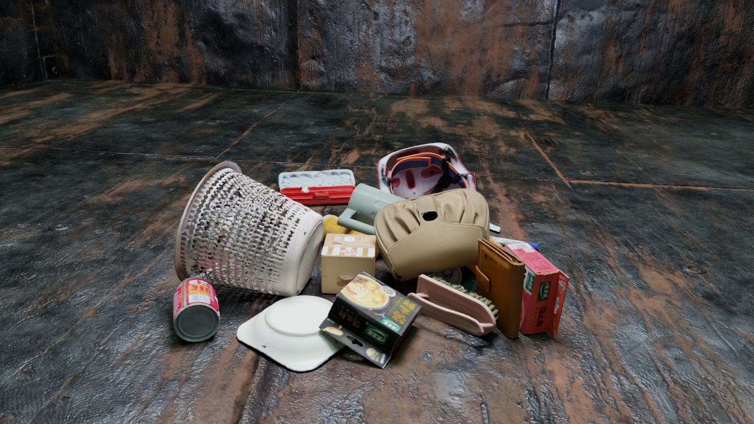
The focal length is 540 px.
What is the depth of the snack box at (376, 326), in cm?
81.7
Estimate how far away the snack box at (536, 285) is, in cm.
86.6
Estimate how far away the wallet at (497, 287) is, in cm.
86.4
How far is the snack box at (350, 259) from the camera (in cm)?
97.5
